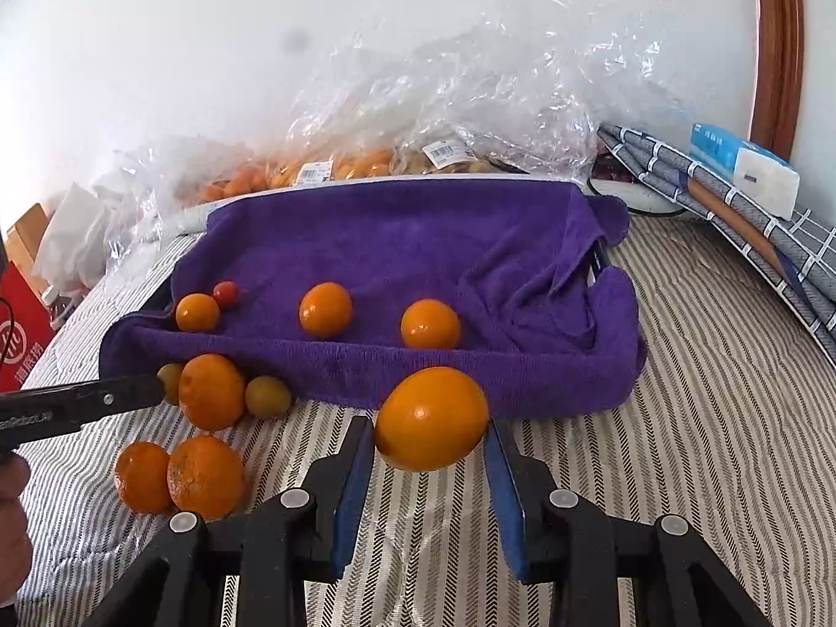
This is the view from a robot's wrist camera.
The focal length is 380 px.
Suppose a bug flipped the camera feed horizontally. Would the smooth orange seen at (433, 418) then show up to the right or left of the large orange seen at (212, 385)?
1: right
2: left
2

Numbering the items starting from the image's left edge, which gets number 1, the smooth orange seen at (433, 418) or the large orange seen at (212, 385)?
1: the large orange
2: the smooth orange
1

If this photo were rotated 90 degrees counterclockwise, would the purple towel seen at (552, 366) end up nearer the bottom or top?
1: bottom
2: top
2

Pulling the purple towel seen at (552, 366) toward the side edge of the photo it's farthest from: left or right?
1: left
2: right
1

